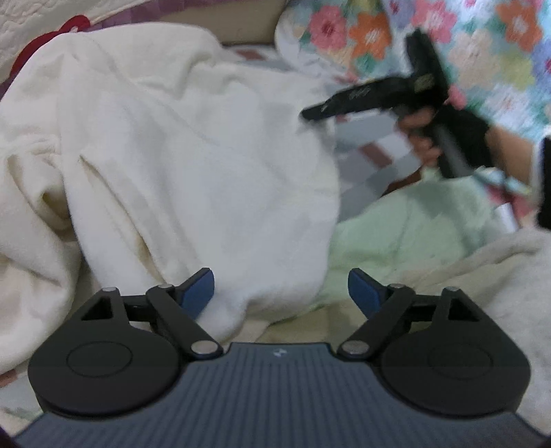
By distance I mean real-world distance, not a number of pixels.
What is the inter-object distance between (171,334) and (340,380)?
5.0 cm

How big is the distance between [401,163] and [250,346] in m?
0.452

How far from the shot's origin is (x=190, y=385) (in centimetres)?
4.6

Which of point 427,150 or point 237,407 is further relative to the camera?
point 427,150

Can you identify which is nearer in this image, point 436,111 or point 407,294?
point 407,294

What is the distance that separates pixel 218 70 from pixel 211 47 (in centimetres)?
4.3

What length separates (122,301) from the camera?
8.1 cm

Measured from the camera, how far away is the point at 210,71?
315 millimetres

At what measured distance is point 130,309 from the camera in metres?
0.083

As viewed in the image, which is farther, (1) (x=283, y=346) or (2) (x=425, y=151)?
(2) (x=425, y=151)

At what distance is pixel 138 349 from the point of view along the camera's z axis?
0.054m

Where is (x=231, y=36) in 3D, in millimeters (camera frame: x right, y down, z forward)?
(-119, -448, 540)

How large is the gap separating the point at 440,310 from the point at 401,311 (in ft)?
0.048

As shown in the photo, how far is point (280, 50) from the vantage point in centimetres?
63.8

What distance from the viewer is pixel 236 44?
1.882 feet

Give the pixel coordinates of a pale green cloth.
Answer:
(406,234)

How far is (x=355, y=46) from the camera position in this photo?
691mm

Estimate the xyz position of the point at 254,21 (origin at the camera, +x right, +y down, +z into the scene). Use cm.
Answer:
(-6.2, -49.0, 53.0)

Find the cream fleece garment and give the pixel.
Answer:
(193,165)
